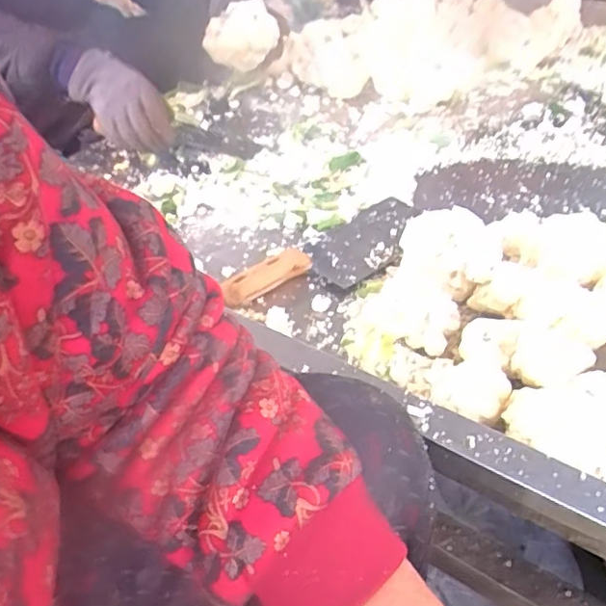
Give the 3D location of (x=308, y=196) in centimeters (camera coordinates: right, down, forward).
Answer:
(0.7, -14.2, 75.9)

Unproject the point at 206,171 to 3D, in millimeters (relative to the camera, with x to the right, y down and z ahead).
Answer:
(-143, -193, 838)

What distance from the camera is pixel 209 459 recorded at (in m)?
0.274

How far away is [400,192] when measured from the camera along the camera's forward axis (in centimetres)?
76.8

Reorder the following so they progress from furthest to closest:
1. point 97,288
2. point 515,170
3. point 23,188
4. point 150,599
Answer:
point 515,170 → point 150,599 → point 97,288 → point 23,188

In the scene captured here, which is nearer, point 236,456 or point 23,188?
point 23,188

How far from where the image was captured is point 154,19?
1.091 metres

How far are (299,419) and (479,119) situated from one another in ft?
2.513

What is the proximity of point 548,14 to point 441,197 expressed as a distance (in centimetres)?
48.7

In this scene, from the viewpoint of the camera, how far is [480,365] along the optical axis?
489 millimetres

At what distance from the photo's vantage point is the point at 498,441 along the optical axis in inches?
15.75

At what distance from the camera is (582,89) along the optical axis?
1011 millimetres

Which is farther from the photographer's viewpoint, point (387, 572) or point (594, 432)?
point (594, 432)

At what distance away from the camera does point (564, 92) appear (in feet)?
3.293

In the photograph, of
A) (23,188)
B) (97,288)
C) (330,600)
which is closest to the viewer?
(23,188)

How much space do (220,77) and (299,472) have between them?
93.8cm

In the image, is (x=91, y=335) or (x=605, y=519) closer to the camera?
(x=91, y=335)

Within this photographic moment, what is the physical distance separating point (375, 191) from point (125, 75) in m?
0.390

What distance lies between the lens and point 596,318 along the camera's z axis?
52.1 cm

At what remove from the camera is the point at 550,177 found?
2.591ft

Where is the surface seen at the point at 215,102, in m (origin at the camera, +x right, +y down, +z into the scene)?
(-0.155, -0.354, 1.005)

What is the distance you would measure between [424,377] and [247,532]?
0.952 feet

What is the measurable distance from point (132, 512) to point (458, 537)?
38.7 centimetres
